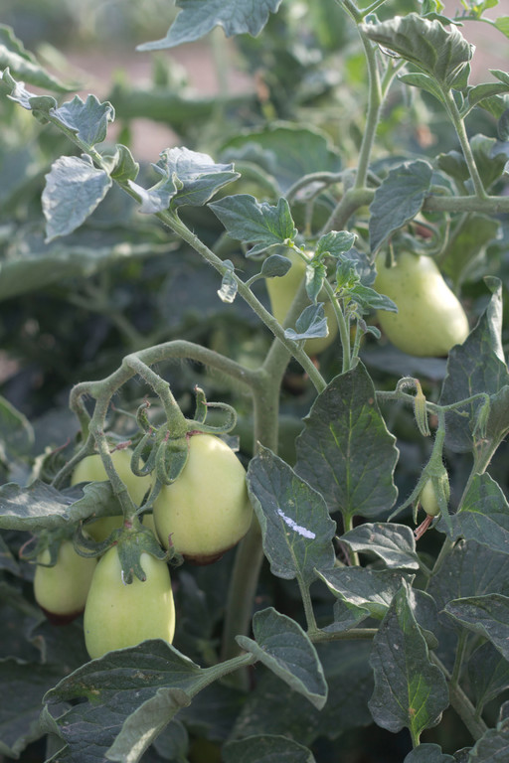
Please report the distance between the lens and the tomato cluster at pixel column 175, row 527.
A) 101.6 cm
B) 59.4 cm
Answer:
B) 59.4 cm
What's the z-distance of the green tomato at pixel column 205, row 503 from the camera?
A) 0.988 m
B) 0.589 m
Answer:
B) 0.589 m
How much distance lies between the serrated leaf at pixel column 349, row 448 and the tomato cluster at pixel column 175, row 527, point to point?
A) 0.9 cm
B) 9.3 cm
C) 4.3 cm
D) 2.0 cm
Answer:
B) 9.3 cm
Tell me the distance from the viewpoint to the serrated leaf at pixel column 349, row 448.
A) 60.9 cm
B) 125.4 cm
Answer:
A) 60.9 cm
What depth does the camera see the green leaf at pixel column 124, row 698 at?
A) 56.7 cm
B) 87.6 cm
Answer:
A) 56.7 cm
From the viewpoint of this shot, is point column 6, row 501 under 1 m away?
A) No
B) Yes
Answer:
B) Yes
